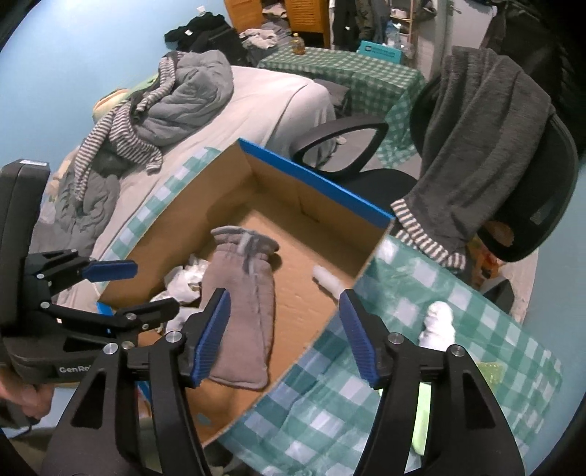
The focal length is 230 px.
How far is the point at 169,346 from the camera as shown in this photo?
0.072 metres

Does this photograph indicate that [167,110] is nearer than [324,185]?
No

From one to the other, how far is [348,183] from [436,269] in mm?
402

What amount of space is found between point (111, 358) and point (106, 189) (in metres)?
1.108

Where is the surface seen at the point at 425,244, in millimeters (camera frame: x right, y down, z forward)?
(347, 18, 474)

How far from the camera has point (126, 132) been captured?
0.742 metres

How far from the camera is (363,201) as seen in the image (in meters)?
0.205

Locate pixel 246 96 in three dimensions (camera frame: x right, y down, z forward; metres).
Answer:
(-0.188, -0.707, 0.967)

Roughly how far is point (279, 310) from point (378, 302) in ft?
0.426

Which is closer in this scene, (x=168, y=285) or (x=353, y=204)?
(x=353, y=204)

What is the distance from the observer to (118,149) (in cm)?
78.6

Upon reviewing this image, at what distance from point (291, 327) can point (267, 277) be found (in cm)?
7.2

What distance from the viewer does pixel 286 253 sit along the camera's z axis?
31.7cm

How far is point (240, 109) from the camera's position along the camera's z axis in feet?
3.015

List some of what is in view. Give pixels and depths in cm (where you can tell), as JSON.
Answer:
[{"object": "grey towel", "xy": [487, 139]}, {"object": "long grey mitten", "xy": [242, 289], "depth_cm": 26.6}]

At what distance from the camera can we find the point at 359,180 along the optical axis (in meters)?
0.611

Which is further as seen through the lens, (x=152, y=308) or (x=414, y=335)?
(x=414, y=335)

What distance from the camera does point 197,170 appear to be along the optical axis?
433 millimetres
